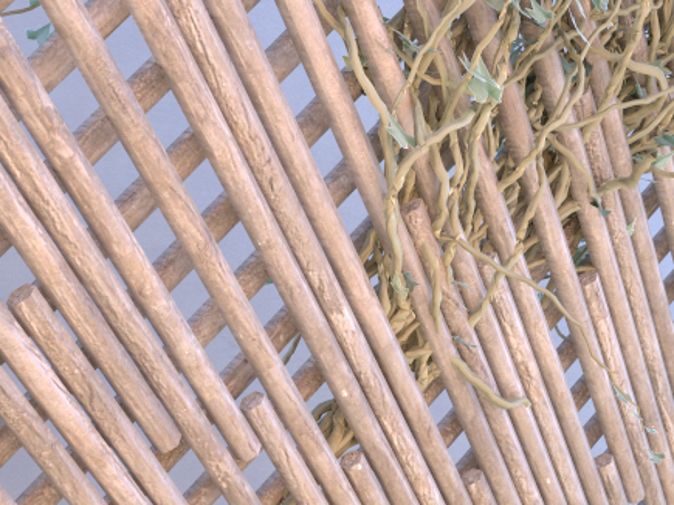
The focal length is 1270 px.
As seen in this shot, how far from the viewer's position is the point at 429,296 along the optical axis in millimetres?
1742

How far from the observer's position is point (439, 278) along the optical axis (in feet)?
5.66

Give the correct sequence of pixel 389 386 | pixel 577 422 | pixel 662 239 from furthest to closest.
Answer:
pixel 662 239, pixel 577 422, pixel 389 386

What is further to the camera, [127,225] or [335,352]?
[335,352]

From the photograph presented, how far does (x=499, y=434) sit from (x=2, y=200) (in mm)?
813

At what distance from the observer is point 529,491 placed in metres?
1.94

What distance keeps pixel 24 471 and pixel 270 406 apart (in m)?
1.54

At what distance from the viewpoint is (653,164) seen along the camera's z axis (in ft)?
6.46

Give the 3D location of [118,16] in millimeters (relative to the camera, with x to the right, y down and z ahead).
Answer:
(-217, -213, 1490)

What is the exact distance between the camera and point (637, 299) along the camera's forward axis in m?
2.04

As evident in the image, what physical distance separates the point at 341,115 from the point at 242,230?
64.7 inches

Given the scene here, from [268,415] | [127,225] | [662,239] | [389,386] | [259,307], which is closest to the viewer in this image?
[127,225]

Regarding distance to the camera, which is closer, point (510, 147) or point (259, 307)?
point (510, 147)

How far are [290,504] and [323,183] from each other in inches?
14.9

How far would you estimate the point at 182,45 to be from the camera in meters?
1.47

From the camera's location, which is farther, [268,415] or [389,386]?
[389,386]

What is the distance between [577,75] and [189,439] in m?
0.73

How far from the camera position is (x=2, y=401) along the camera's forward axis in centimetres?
136

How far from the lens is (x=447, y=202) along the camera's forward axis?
5.71 ft

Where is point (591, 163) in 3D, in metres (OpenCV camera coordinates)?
(0.35, -0.11, 1.93)

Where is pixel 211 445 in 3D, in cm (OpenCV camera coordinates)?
(-15, 21, 153)

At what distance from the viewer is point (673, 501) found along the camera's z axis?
221 centimetres

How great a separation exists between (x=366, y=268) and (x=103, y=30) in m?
0.44
